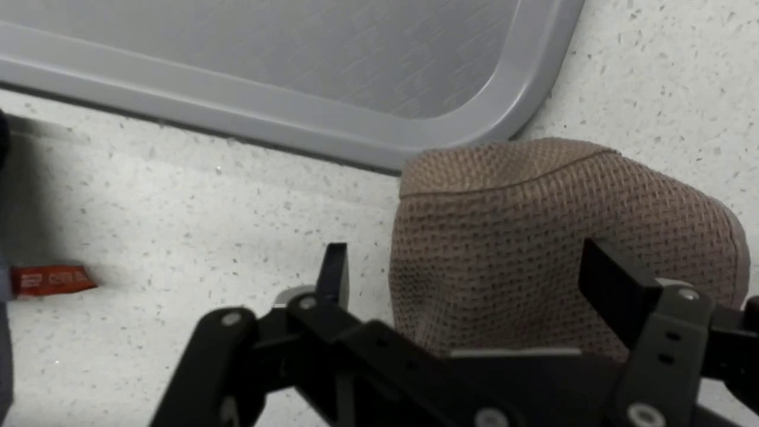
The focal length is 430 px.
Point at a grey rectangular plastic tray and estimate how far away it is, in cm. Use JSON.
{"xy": [364, 82], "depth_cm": 18.7}
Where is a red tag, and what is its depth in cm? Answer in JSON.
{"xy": [51, 279], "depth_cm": 18.4}
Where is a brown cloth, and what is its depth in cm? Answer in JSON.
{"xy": [504, 202], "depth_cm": 15.3}
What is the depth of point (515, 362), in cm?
9.2
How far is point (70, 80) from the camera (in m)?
0.170
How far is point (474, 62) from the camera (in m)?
0.186
